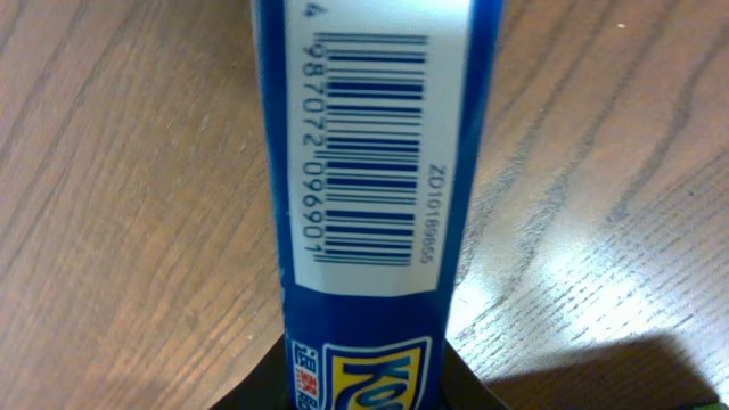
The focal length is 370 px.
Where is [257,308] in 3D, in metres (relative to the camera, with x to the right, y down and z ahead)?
(-0.051, 0.051, 0.181)

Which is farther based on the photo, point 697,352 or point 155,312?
point 155,312

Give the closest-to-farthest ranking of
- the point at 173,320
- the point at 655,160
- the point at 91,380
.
the point at 655,160, the point at 173,320, the point at 91,380

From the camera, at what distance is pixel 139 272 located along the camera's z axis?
18.6 centimetres

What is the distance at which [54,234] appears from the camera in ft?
0.610

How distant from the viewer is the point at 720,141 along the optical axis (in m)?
0.125

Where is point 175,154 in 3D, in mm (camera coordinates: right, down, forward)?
(-80, -21, 159)

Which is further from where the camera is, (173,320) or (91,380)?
(91,380)

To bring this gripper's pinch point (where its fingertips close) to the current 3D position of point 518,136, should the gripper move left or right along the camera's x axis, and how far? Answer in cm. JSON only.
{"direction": "right", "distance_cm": 5.8}

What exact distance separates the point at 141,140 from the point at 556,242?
0.586 ft

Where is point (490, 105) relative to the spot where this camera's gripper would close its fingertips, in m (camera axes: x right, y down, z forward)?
(0.047, -0.070, 0.037)

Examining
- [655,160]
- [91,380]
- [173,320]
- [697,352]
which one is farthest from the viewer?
[91,380]

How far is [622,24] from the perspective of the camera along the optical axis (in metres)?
0.118

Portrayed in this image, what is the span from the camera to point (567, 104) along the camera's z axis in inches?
5.05

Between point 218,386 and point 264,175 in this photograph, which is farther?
point 218,386

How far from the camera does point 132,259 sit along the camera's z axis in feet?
0.602

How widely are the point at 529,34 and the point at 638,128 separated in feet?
0.166

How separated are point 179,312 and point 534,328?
17.3 cm

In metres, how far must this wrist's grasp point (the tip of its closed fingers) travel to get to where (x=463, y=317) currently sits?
0.085

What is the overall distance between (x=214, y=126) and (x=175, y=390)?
0.521 feet

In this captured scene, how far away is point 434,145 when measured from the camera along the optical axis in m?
0.043

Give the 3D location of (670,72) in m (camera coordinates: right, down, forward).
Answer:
(0.101, -0.043, 0.120)

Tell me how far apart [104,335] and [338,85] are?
0.766 ft

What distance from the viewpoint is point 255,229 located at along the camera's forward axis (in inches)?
6.53

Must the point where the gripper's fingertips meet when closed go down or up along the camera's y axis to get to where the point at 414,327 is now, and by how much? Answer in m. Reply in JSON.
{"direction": "up", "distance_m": 0.018}

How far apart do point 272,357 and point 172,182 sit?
0.124m

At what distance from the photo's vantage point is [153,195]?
16.8 centimetres
